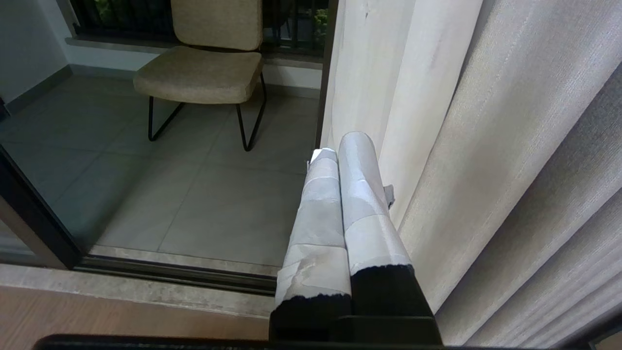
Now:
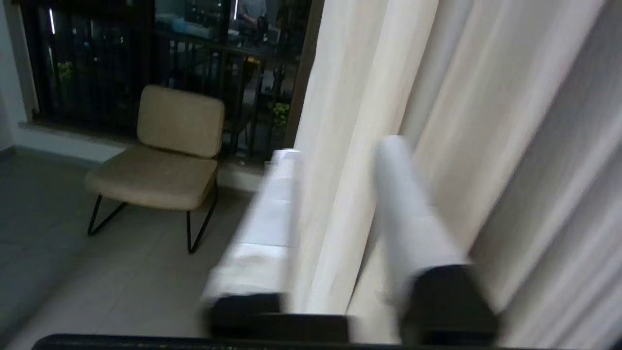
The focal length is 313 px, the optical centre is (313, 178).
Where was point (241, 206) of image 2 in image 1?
[292, 104]
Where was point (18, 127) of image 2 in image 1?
[66, 44]
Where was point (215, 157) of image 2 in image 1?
[257, 49]
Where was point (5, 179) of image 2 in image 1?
[69, 97]
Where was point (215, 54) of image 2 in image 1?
out of view
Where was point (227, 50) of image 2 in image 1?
out of view
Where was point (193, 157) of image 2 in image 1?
[235, 52]
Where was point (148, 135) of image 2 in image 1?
[185, 32]
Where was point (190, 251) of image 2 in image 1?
[246, 148]
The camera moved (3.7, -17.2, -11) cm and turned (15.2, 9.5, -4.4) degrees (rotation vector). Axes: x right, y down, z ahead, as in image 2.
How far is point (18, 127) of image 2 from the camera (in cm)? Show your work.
Match in image 1: (66, 44)
Lens distortion: too large to triangulate
Depth ≈ 217.7 cm
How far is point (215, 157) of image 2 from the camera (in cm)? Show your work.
Match in image 1: (257, 49)
Lens distortion: small
Corrected for the turn = (257, 49) rotated by (-15.2, -9.5, 4.4) degrees = (214, 130)
Disparity in y = 130 − 157 = -27 px
Pixels from centre = 130 − 178 = -48 px
Depth = (focal length × move down − pixels from centre × move ahead) / disparity = (313 × (-17.2) − (-48) × (-11)) / (-27) = (-5383.6 − 528) / (-27) = -5911.6 / (-27) = 218.9 cm
